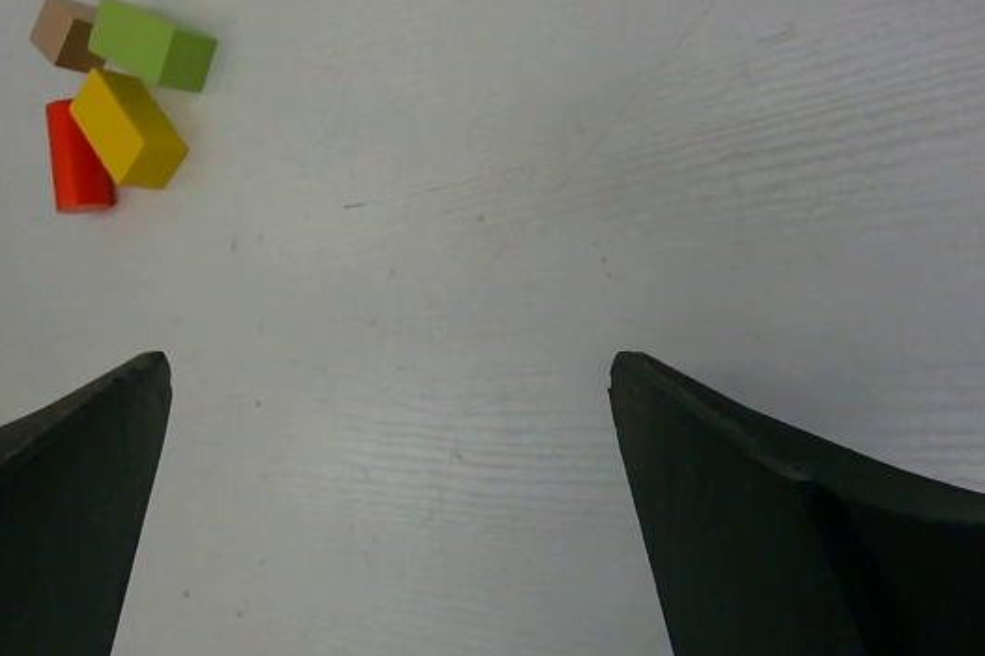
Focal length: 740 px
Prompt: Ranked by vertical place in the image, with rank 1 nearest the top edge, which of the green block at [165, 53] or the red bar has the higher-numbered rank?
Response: the red bar

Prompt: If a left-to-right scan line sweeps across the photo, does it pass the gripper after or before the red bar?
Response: after

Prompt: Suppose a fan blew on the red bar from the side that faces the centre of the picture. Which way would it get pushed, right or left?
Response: left

